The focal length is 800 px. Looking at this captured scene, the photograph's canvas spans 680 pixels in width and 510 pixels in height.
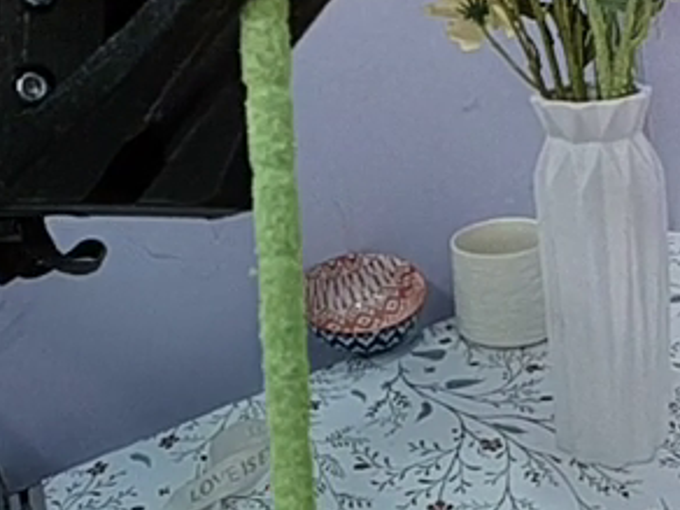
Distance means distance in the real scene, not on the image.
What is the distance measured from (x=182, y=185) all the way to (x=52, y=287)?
1.729ft

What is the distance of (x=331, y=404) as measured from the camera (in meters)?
0.636

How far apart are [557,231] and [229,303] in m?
0.355

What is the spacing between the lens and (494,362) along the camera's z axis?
644 mm

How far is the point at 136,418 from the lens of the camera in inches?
27.73

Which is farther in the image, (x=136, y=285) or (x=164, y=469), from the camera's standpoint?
(x=136, y=285)

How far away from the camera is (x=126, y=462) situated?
2.007ft

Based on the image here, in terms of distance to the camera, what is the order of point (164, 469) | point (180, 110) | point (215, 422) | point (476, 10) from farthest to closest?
point (215, 422) → point (164, 469) → point (476, 10) → point (180, 110)

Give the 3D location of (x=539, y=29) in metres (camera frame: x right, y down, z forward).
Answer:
(0.120, -0.139, 0.461)

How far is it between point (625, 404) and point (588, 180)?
14.6cm

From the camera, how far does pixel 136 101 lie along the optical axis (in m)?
0.133

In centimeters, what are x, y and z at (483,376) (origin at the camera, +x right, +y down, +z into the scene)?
(11.6, 9.7, 62.9)

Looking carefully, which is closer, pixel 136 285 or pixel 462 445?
pixel 462 445

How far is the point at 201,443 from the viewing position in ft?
2.025

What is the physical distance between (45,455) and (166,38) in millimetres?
640

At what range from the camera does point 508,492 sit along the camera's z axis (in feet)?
1.605

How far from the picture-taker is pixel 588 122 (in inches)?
16.39

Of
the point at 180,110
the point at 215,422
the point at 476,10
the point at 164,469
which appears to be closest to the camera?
the point at 180,110

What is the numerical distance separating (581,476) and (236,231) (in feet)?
1.204

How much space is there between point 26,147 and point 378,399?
512 millimetres

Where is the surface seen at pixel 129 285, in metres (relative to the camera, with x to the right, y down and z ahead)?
(-0.183, 0.024, 0.672)

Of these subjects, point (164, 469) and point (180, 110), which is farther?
point (164, 469)

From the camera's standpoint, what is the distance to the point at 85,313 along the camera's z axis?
0.662 metres
